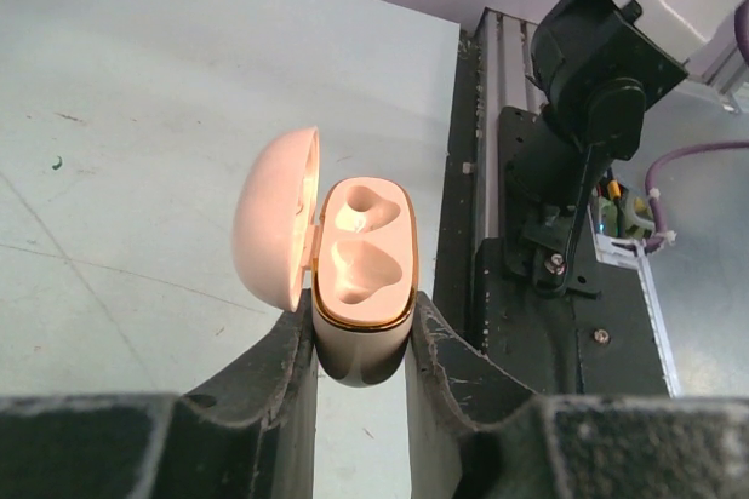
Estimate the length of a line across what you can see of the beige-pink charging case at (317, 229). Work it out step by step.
Real size ≈ 4.8 cm
Edge pixels: (254, 162), (409, 328)
Size in the image = √((409 − 254)² + (328 − 162)²) = 227 px
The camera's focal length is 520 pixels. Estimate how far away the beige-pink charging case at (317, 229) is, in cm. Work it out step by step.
Distance from the camera = focal length × real size / size in the image = 520 × 4.8 / 227 = 11.0 cm
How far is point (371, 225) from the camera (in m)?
0.12
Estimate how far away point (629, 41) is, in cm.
28.3
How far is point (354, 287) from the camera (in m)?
0.11
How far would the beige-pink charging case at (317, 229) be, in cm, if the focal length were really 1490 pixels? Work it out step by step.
Distance from the camera = focal length × real size / size in the image = 1490 × 4.8 / 227 = 31.5 cm
